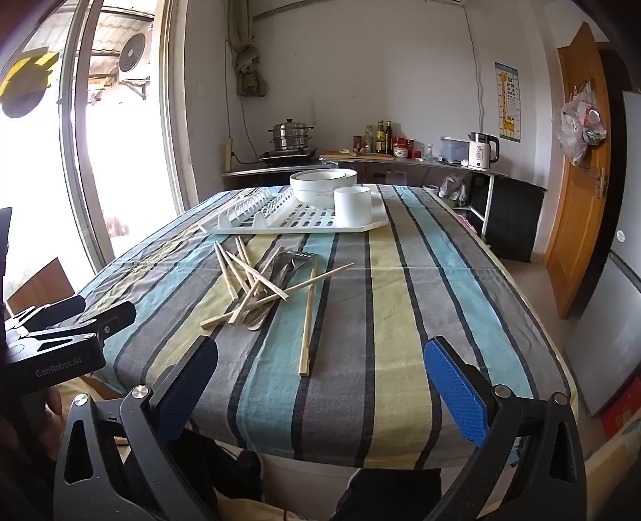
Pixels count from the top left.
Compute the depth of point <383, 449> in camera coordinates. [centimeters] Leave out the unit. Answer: 14.0
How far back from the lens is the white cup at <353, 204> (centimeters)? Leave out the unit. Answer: 40.7
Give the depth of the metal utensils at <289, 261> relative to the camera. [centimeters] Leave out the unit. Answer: 33.5
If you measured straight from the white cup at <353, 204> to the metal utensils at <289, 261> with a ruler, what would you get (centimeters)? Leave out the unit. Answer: 15.6
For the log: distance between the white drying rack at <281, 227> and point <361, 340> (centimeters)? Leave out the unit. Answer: 29.3
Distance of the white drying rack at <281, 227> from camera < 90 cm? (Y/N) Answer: Y
